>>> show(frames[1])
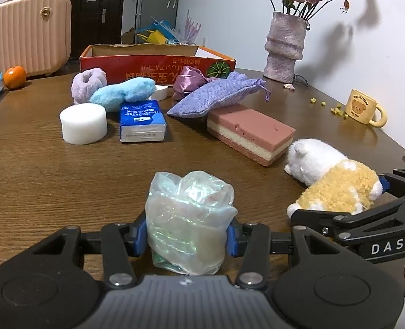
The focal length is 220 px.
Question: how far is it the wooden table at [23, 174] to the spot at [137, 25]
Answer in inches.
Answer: approximately 119.0 inches

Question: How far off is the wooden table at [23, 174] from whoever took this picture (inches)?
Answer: approximately 7.0 inches

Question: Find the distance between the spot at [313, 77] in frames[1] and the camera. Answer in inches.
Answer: approximately 31.0 inches

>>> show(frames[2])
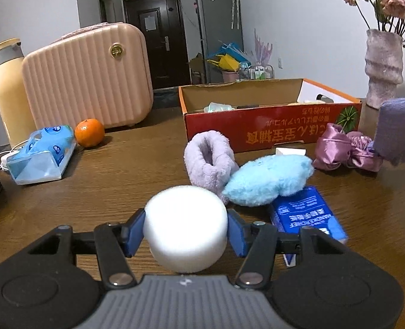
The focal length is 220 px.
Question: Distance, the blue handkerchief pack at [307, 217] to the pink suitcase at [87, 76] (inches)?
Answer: approximately 18.3 inches

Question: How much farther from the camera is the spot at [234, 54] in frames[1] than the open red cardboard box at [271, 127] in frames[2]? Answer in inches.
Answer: 42.0 inches

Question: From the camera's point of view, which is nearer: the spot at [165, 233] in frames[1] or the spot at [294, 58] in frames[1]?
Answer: the spot at [165, 233] in frames[1]

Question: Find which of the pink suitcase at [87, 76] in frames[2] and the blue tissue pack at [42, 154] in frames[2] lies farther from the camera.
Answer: the pink suitcase

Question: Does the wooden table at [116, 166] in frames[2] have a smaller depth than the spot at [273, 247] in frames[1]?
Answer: no

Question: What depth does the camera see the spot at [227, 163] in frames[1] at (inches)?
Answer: approximately 9.8 inches

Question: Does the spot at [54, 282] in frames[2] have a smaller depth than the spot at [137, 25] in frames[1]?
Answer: yes

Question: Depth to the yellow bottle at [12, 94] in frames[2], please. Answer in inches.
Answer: approximately 15.5 inches

